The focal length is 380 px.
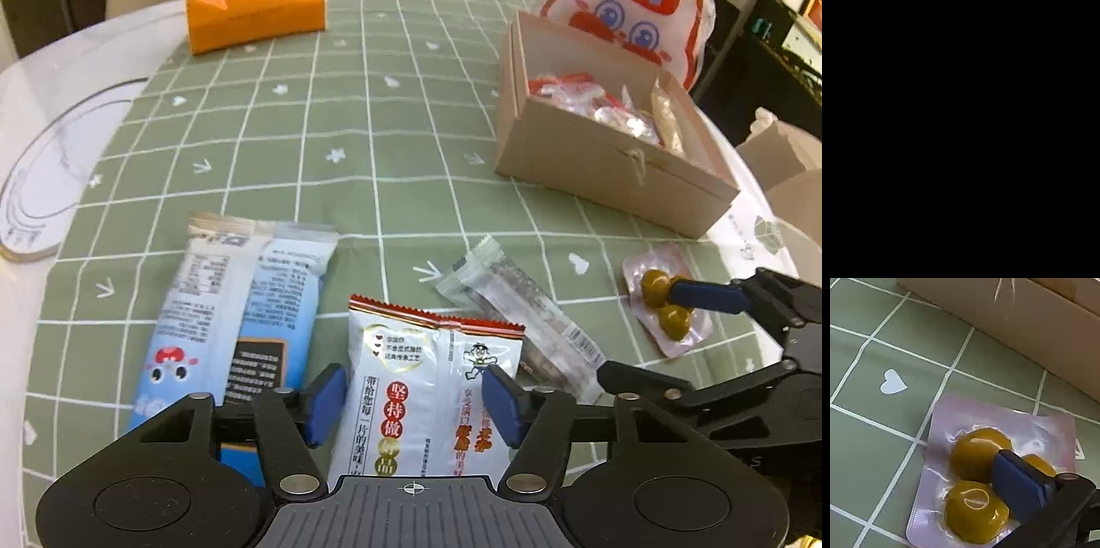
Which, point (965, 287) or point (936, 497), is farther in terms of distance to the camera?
point (965, 287)

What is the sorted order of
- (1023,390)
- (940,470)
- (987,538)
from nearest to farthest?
(987,538) → (940,470) → (1023,390)

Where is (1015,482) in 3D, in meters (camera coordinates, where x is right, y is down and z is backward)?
(0.017, 0.022, -0.121)

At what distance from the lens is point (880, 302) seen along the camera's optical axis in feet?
0.754

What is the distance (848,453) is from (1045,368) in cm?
11.3

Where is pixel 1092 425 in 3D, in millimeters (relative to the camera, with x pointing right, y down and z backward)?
(67, 8, -192)

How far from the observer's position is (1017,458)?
5.27 inches

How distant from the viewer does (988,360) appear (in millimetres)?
210

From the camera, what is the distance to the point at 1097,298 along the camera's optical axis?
6.32 inches

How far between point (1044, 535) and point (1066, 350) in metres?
0.131

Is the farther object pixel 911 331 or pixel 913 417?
pixel 911 331

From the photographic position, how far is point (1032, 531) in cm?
7.6

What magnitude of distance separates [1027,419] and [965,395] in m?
0.034

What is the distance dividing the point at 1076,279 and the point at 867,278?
0.482 feet

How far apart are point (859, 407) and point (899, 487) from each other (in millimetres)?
47

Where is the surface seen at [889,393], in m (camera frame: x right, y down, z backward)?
(-0.038, -0.010, -0.190)

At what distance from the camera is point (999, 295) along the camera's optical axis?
193 millimetres

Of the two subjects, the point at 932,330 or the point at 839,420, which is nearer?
the point at 839,420

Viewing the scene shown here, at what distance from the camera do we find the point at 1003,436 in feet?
0.553

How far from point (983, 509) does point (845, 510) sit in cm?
5.7

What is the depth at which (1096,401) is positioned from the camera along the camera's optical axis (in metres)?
0.198

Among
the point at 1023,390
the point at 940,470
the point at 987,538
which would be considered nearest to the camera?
the point at 987,538

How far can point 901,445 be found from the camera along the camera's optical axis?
0.572 feet
